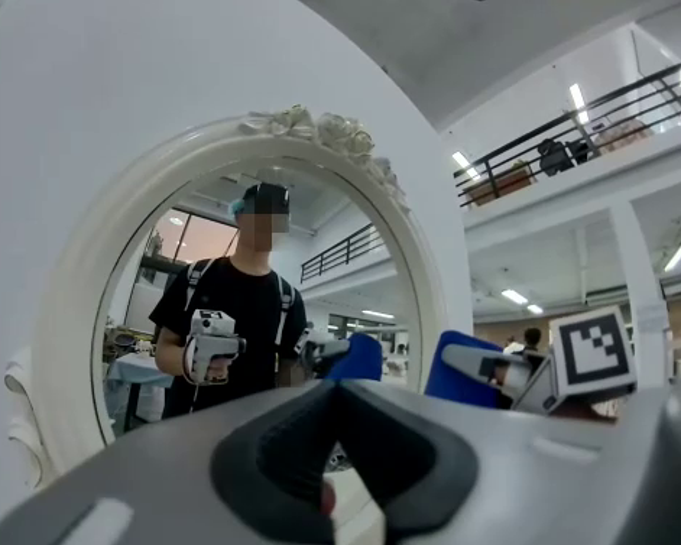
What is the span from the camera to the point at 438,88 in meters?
2.877

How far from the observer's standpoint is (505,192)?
228.8 centimetres

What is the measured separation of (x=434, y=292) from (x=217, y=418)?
37.6cm

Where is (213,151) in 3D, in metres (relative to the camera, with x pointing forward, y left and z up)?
(0.209, 0.145, 0.140)

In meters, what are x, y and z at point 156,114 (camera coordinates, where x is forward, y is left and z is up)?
(0.176, 0.216, 0.189)

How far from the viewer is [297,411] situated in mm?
76

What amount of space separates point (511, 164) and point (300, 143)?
3.457 meters

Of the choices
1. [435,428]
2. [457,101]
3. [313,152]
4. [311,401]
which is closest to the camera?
[435,428]

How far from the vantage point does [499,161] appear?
255.8cm

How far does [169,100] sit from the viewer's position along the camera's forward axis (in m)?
0.187

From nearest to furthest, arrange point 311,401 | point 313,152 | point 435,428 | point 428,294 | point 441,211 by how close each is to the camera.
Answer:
point 435,428 → point 311,401 → point 313,152 → point 428,294 → point 441,211

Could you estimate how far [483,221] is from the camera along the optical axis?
226.6 cm

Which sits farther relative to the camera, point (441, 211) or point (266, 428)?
point (441, 211)

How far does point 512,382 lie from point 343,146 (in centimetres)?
36.6

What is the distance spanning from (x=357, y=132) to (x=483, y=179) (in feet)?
10.155

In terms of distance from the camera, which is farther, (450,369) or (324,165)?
(324,165)

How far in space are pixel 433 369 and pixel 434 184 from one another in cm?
52.2

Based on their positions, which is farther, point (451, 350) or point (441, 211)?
point (441, 211)

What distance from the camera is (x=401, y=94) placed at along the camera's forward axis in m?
0.656

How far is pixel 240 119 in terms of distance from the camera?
0.229 meters

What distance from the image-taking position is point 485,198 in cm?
250.1

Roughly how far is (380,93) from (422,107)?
3.854 m

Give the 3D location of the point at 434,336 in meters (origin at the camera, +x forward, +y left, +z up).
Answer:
(0.361, -0.166, -0.112)
